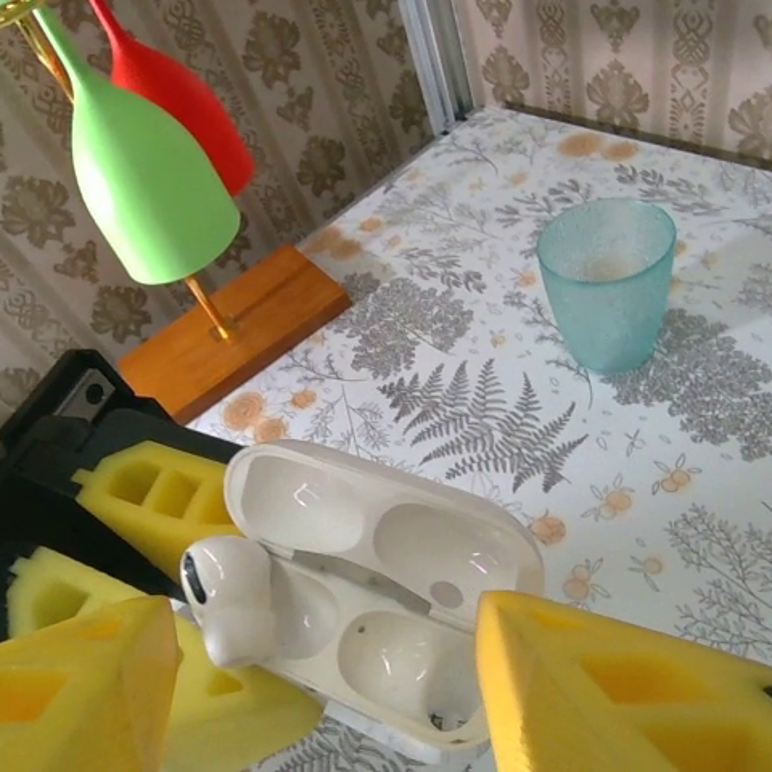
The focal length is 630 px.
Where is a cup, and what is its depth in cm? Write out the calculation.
Location: (608, 250)
Edges: (606, 200), (606, 373)
Size in pixels = 373 - 200 = 173 px
True size ≈ 11.3 cm
Depth = focal length * true size / size in pixels = 630 * 11.3 / 173 = 41.2 cm
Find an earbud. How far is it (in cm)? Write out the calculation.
Location: (225, 570)
Edges: (223, 536), (232, 666)
Size in pixels = sqrt((232 - 223)^2 + (666 - 536)^2) = 130 px
True size ≈ 2.2 cm
Depth = focal length * true size / size in pixels = 630 * 2.2 / 130 = 10.7 cm
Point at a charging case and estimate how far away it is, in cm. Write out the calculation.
Location: (386, 555)
Edges: (323, 695), (406, 473)
Size in pixels = sqrt((406 - 323)^2 + (695 - 473)^2) = 237 px
True size ≈ 4.0 cm
Depth = focal length * true size / size in pixels = 630 * 4.0 / 237 = 10.6 cm
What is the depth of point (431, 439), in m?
0.449
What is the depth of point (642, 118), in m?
0.578
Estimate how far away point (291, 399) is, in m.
0.527
